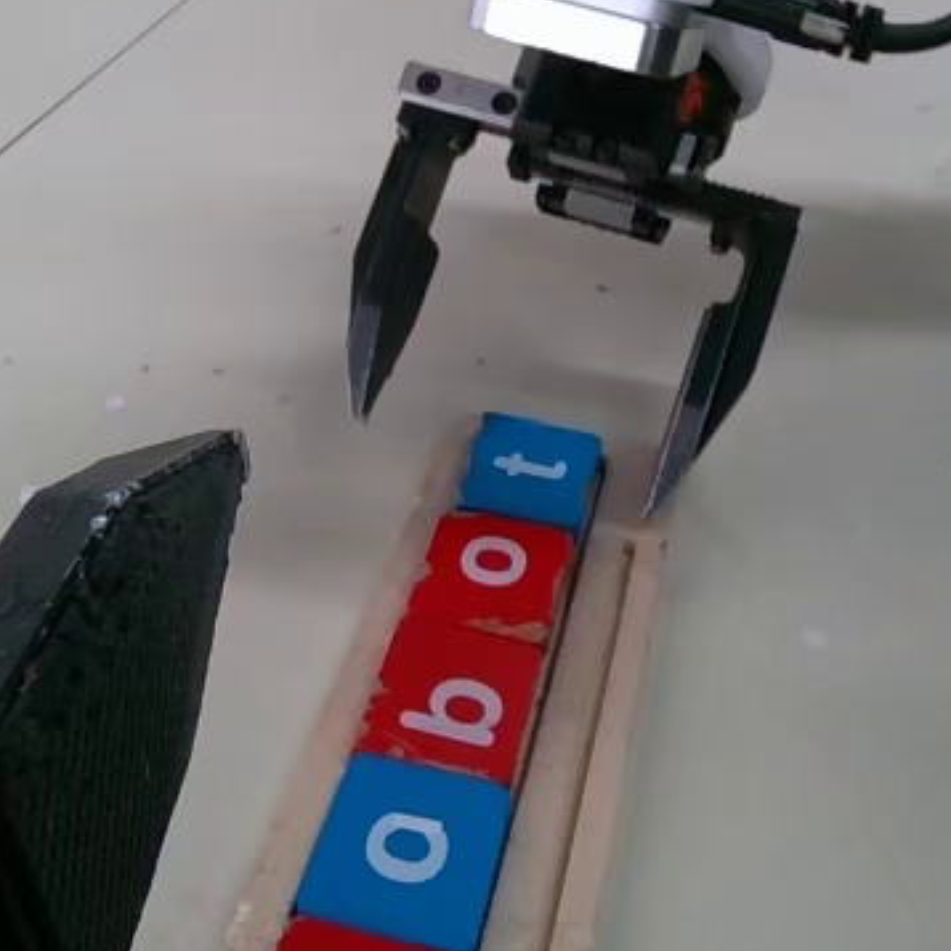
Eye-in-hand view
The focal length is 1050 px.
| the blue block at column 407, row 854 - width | 30 mm. |
